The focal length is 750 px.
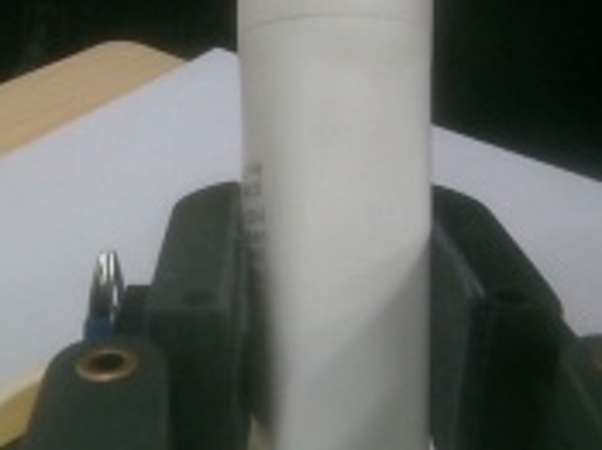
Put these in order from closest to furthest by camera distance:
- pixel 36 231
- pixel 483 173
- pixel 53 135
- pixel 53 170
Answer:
pixel 36 231
pixel 53 170
pixel 53 135
pixel 483 173

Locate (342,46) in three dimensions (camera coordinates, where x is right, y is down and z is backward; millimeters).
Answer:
(5, -21, -86)

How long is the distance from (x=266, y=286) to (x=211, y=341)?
0.016 m

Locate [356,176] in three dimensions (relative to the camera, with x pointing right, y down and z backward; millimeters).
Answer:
(6, -6, -86)

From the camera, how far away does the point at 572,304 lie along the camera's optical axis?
15.29 inches

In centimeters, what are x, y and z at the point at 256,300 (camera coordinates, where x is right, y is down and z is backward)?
(-0.5, 0.9, -9.0)

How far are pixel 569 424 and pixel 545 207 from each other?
41.2 centimetres

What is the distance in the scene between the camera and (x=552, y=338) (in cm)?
7.6

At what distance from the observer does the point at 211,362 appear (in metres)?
0.074

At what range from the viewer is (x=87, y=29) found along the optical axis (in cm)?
137.9

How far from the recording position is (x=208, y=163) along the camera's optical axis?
0.450 m

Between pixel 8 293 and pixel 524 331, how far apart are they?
0.303 metres

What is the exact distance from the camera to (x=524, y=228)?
43.9 cm

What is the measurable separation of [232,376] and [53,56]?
4.994 feet

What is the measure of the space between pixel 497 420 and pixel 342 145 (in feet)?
0.111

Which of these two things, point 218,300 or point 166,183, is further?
point 166,183

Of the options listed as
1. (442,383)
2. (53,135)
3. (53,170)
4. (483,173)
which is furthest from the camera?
(483,173)

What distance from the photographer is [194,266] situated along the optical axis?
81 mm

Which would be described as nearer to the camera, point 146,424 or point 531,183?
point 146,424

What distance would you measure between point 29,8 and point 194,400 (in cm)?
151.9

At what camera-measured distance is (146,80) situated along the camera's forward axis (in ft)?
1.886

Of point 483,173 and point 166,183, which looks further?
point 483,173

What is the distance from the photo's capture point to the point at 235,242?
88 mm
